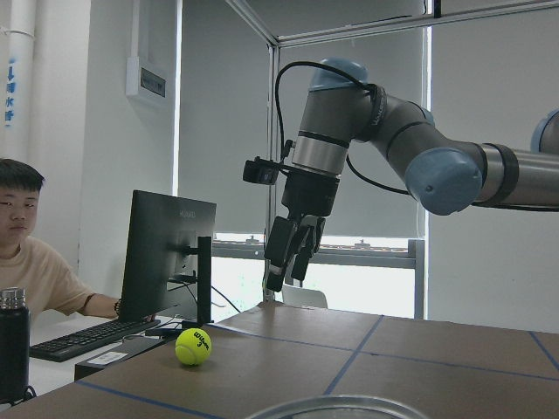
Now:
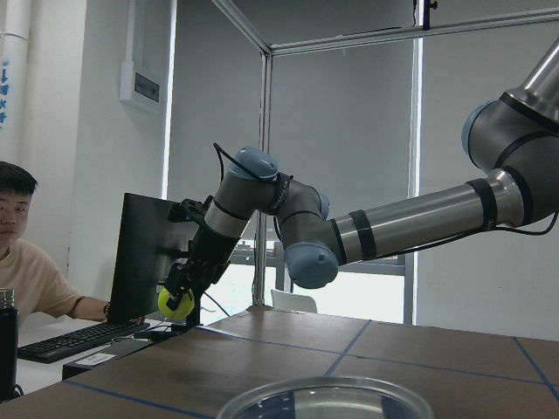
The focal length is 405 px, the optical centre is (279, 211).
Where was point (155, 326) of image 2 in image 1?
[166, 322]
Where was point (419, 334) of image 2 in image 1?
[433, 330]
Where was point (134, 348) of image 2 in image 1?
[145, 346]
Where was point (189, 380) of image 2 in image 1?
[202, 379]
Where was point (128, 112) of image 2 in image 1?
[135, 108]
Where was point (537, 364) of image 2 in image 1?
[556, 360]
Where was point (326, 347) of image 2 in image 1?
[339, 344]
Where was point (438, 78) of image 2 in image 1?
[448, 67]
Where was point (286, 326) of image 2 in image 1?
[297, 322]
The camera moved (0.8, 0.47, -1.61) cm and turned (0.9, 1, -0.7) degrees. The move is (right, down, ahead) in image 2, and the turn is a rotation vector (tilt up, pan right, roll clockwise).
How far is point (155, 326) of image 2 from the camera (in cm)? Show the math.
Match in image 1: (166, 322)
Lens distortion: small
Without the rotation = (166, 322) rotated by (-0.9, -1, 0.7) degrees = (156, 328)
Parallax in y = 328 − 326 = 2 px, too small to triangulate
Estimated depth ≈ 143.6 cm
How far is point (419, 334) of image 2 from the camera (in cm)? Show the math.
Match in image 1: (433, 330)
Lens distortion: small
Without the rotation = (433, 330) rotated by (-0.9, -1, 0.7) degrees = (424, 338)
Parallax in x = 424 − 419 = 5 px, too small to triangulate
Estimated depth ≈ 111.2 cm
